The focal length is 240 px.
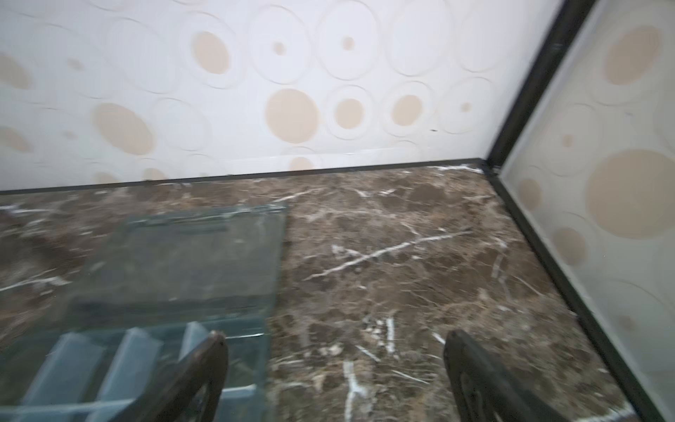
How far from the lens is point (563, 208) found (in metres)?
0.385

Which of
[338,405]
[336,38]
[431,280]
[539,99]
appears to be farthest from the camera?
[539,99]

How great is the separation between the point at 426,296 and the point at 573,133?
0.329 meters

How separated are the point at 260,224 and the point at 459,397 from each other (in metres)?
0.380

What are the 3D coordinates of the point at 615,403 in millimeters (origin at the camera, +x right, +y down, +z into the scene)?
(288, 187, 246)

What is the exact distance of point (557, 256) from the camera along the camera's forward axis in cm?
39.3

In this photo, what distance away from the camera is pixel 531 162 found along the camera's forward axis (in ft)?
1.460

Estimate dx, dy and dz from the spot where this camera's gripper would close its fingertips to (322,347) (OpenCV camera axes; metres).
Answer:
(-0.017, 0.108, 0.200)

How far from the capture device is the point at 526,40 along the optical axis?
1.239 ft

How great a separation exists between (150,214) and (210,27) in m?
0.322

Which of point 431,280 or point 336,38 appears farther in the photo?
point 336,38

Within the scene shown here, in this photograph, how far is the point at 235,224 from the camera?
0.421m

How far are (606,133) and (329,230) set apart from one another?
40.7 centimetres

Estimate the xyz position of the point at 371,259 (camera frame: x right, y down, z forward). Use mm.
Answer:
(52, 70, 366)

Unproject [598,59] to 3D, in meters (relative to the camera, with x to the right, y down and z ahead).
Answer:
(0.360, -0.195, 0.328)

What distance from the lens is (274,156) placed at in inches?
20.57

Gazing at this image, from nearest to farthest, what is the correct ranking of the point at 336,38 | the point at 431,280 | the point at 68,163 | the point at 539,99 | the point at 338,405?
the point at 338,405 → the point at 431,280 → the point at 336,38 → the point at 539,99 → the point at 68,163

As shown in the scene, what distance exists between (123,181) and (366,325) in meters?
0.611

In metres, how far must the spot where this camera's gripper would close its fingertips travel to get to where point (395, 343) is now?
0.235

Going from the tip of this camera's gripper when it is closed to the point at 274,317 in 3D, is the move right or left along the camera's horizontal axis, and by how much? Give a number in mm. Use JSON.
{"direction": "left", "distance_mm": 82}

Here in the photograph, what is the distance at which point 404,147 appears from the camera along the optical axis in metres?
0.513

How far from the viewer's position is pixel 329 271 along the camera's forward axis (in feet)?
1.173

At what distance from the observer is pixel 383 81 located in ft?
1.390

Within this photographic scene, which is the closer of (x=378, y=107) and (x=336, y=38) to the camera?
(x=336, y=38)

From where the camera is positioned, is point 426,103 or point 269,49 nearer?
point 269,49

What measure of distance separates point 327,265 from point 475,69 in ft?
1.302

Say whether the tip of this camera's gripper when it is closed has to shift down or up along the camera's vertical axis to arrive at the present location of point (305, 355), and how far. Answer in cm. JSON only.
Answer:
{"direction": "down", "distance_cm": 11.5}
